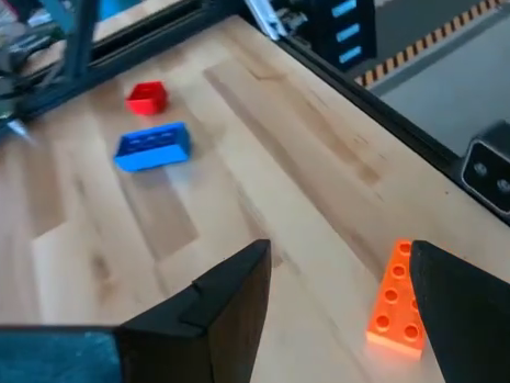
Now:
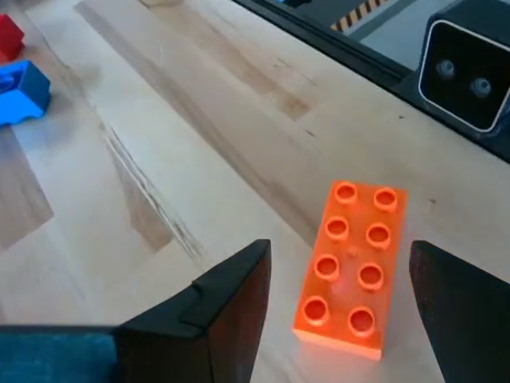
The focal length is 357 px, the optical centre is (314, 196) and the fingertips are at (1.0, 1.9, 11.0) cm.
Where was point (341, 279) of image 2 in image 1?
[400, 304]
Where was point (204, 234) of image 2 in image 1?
[302, 261]
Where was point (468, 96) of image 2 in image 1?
[496, 189]
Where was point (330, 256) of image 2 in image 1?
[393, 289]
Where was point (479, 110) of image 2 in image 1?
[503, 199]
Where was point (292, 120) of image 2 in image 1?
[367, 185]
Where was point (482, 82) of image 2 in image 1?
[504, 183]
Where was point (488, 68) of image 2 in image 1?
[509, 175]
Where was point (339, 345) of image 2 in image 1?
[396, 345]
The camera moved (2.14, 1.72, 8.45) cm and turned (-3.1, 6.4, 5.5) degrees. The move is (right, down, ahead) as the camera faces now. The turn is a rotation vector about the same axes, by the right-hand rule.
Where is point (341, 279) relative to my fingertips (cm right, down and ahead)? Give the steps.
In image 1: (400, 304)
Lens distortion: small
Corrected for the turn = (400, 304) rotated by (3.1, -6.4, -5.5) degrees = (367, 275)
Disparity in x = 367 − 341 = 26 px
Pixels from centre = 367 − 314 = 53 px
Depth = (focal length × move right − pixels from centre × move ahead) ÷ disparity = (357 × 2.14 − 53 × 8.45) ÷ 26 = (763.98 − 447.85) ÷ 26 = 316.13 ÷ 26 = 12.2 cm
Right of the camera = (x − centre x) × depth ÷ focal length = (341 − 314) × 12.2 ÷ 357 = 0.9 cm
Down from the camera = (y − centre y) × depth ÷ focal length = (279 − 196) × 12.2 ÷ 357 = 2.8 cm
Offset = (right, down, depth) − fingertips = (0.9, 2.8, 12.2) − (1.0, 1.9, 11.0) = (-0.1, 0.9, 1.2) cm
Would closing now pinch that exact spot? maybe
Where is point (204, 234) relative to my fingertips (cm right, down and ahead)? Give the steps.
In image 1: (302, 261)
Lens distortion: small
Corrected for the turn = (302, 261) rotated by (3.1, -6.4, -5.5) degrees = (267, 244)
Disparity in x = 267 − 204 = 63 px
Pixels from centre = 267 − 314 = -47 px
Depth = (focal length × move right − pixels from centre × move ahead) ÷ disparity = (357 × 2.14 − (-47) × 8.45) ÷ 63 = (763.98 − (-397.15)) ÷ 63 = 1161.13 ÷ 63 = 18.4 cm
Right of the camera = (x − centre x) × depth ÷ focal length = (204 − 314) × 18.4 ÷ 357 = -5.7 cm
Down from the camera = (y − centre y) × depth ÷ focal length = (234 − 196) × 18.4 ÷ 357 = 2.0 cm
Offset = (right, down, depth) − fingertips = (-5.7, 2.0, 18.4) − (1.0, 1.9, 11.0) = (-6.7, 0.1, 7.4) cm
Would closing now pinch that exact spot? no
